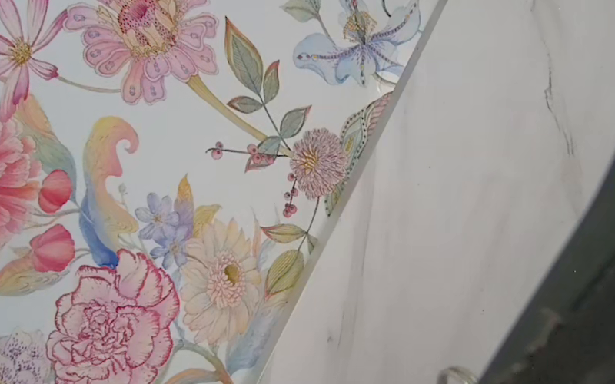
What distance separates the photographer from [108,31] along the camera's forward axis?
0.549 m

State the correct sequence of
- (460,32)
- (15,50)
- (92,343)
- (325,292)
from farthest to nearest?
(460,32) > (325,292) > (92,343) > (15,50)

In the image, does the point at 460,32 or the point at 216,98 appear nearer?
the point at 216,98

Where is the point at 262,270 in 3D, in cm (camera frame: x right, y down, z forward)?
(-5.4, 9.5, 66.0)

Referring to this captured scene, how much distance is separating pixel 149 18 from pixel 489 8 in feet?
1.377

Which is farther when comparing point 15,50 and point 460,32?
point 460,32

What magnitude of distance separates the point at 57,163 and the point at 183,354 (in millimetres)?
235

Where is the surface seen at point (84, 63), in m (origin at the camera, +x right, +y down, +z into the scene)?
(-0.212, -0.114, 0.538)

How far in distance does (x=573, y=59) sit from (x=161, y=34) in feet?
1.427

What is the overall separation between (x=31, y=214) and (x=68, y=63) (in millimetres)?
139

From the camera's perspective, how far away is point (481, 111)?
58.7cm

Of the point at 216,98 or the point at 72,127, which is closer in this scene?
the point at 72,127

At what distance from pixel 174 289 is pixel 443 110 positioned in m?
0.376

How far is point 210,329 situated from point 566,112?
1.492 feet

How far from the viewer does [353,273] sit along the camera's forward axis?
0.592 m

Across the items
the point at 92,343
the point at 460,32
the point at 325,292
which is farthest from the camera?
the point at 460,32

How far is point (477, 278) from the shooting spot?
471mm

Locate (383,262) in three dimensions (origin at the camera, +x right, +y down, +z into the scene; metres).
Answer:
(0.087, 0.075, 0.568)

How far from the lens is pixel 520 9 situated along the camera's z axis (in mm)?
636

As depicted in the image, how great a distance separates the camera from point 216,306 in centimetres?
62.6

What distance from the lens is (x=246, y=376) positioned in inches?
25.57

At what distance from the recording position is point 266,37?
655mm

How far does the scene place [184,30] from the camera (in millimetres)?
595
